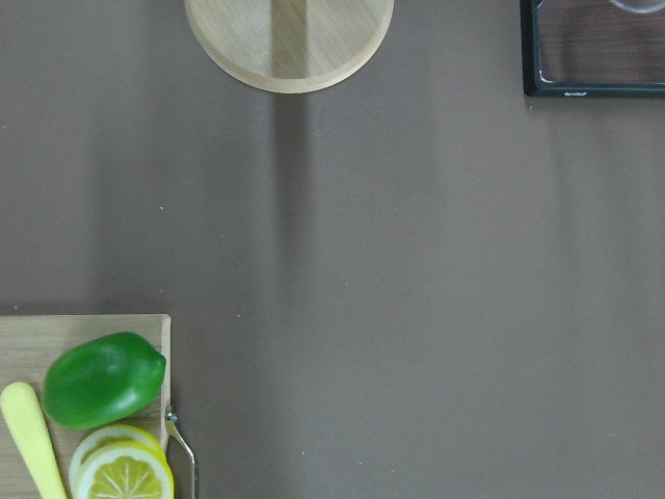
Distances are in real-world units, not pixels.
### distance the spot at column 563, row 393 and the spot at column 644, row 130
20.4 cm

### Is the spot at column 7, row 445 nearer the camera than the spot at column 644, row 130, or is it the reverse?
the spot at column 7, row 445

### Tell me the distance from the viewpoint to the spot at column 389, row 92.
35.2 cm

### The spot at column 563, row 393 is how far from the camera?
33.7 cm

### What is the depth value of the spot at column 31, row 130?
33.7 cm

